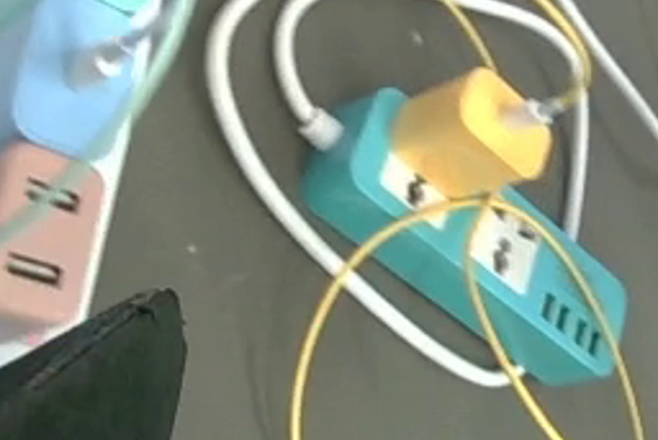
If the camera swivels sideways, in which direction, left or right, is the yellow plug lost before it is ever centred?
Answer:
Left.
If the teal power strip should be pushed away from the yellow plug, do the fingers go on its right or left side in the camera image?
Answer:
Right.
